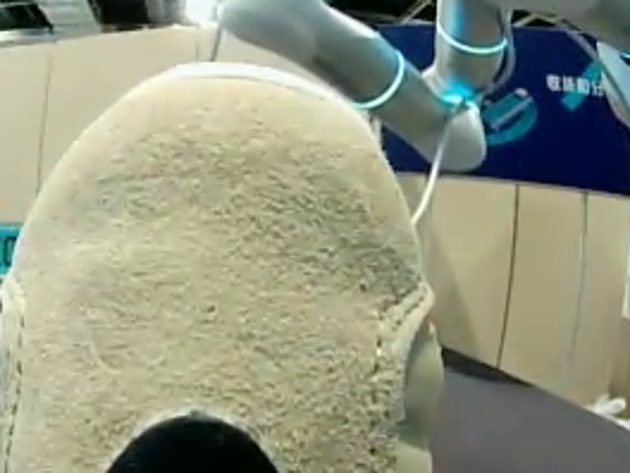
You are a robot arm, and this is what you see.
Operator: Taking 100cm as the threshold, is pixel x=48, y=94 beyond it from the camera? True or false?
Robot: true
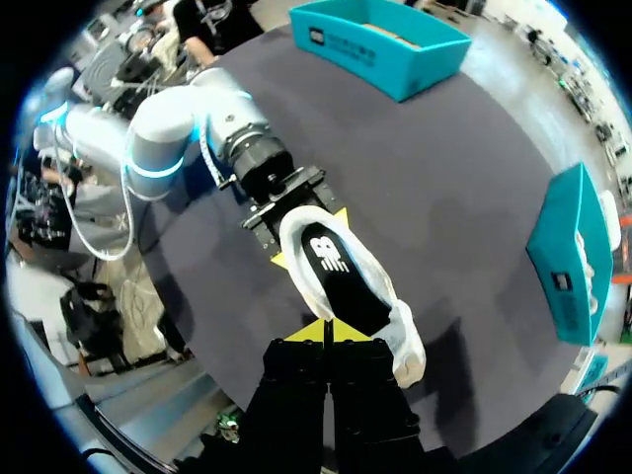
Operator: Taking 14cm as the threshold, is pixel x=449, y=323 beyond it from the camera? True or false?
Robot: true
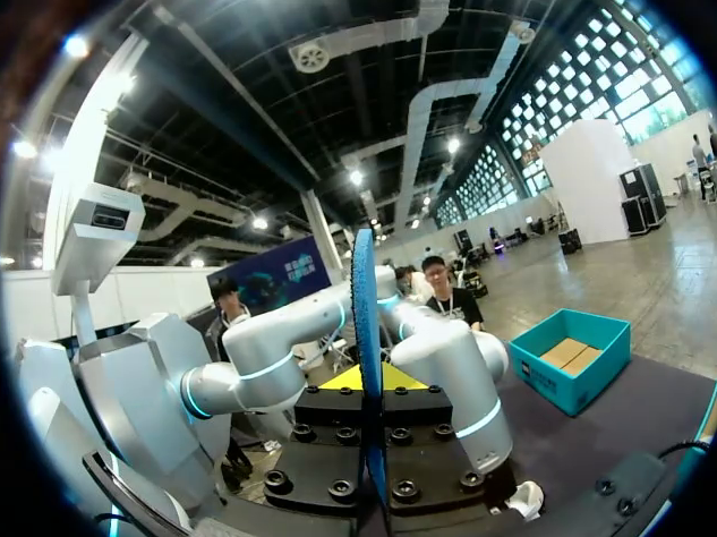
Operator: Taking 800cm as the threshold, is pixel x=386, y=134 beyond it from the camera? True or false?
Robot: false
